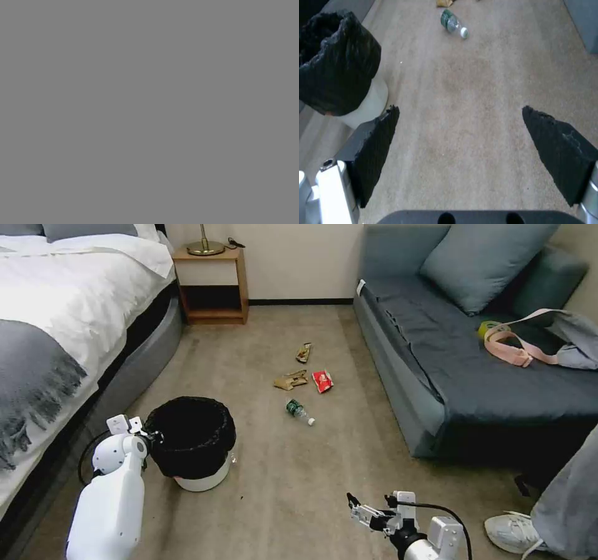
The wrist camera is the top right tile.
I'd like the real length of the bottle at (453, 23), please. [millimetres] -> 152 millimeters
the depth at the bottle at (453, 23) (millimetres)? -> 691 millimeters
